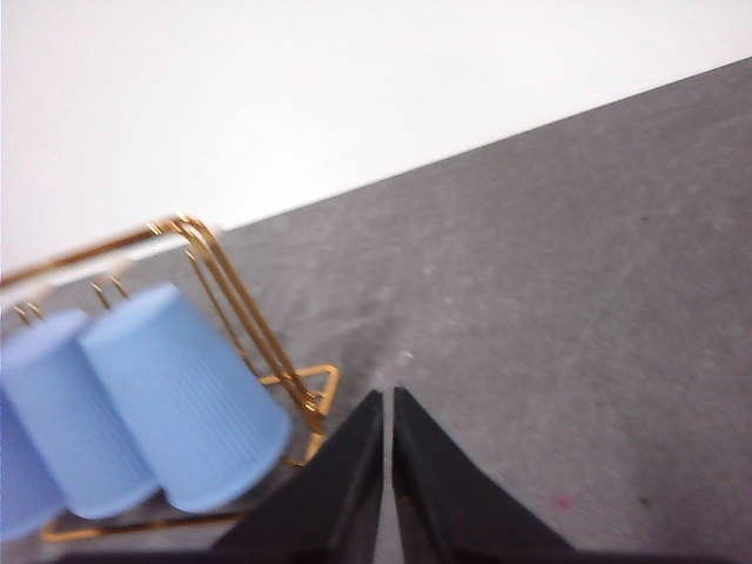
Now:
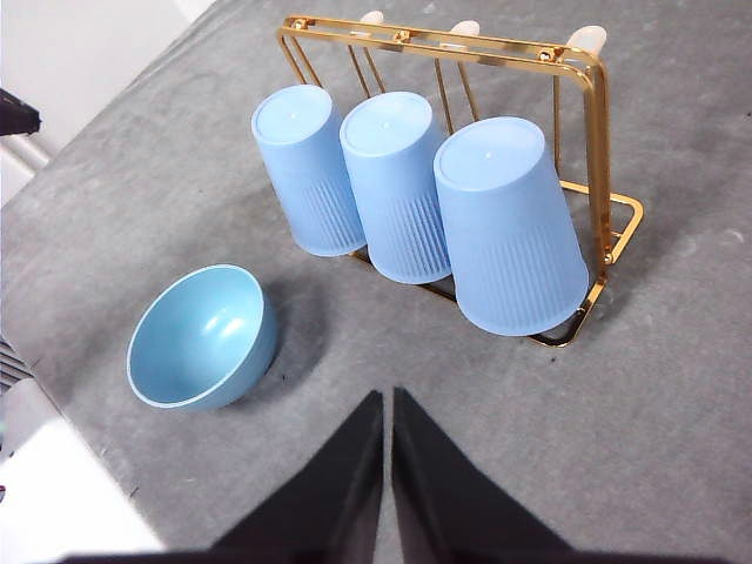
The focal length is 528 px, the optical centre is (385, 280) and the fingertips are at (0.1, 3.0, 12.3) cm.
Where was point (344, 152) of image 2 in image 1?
[2, 373]
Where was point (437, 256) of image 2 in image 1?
[138, 465]
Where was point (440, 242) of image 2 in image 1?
[130, 448]
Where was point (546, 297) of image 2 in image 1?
[249, 437]
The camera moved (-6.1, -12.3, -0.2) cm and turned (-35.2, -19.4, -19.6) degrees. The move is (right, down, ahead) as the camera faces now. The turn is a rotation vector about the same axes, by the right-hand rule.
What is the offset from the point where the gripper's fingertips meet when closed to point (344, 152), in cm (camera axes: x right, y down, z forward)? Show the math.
In image 1: (2, 373)
Lens distortion: small
Without the rotation = (2, 373) rotated by (35.2, 19.4, 19.6) degrees = (242, -61)
Parallax in y = -61 - 152 = -213 px
Pixels from centre = -61 - 280 = -341 px
Depth = (focal length × move down - pixels from centre × move ahead) / parallax = (528 × (-12.3) - (-341) × (-0.2)) / (-213) = (-6494.4 - 68.2) / (-213) = -6562.6 / (-213) = 30.8 cm
Right of the camera = (x - centre x) × depth / focal length = (344 - 385) × 30.8 / 528 = -2.4 cm
Down from the camera = (y - centre y) × depth / focal length = (152 - 280) × 30.8 / 528 = -7.5 cm
From the fingertips = (right, down, depth) - fingertips = (-2.4, -7.5, 30.8) - (0.1, 3.0, 12.3) = (-2.5, -10.5, 18.5) cm
Would the fingertips close on that exact spot? no
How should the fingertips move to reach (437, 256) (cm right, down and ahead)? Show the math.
In image 1: (138, 465)
Lens distortion: small
Without the rotation = (138, 465) rotated by (35.2, 19.4, 19.6) degrees = (343, 73)
Parallax in y = 73 - 256 = -183 px
Pixels from centre = 73 - 280 = -207 px
Depth = (focal length × move down - pixels from centre × move ahead) / parallax = (528 × (-12.3) - (-207) × (-0.2)) / (-183) = (-6494.4 - 41.4) / (-183) = -6535.8 / (-183) = 35.7 cm
Right of the camera = (x - centre x) × depth / focal length = (437 - 385) × 35.7 / 528 = 3.5 cm
Down from the camera = (y - centre y) × depth / focal length = (256 - 280) × 35.7 / 528 = -1.6 cm
From the fingertips = (right, down, depth) - fingertips = (3.5, -1.6, 35.7) - (0.1, 3.0, 12.3) = (3.4, -4.6, 23.4) cm
Would the fingertips close on that exact spot? no
